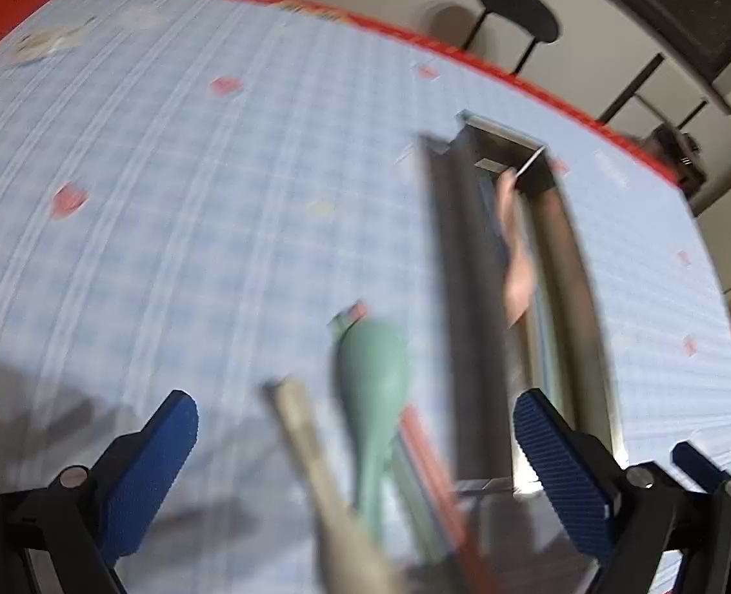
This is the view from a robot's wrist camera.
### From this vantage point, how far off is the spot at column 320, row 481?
The depth is 18.1 cm.

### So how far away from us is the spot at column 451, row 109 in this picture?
36.6 cm, roughly.

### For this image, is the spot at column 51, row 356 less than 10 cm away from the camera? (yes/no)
No

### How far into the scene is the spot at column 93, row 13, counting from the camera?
The spot at column 93, row 13 sits about 27.7 cm away.

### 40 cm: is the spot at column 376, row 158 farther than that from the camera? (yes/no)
No

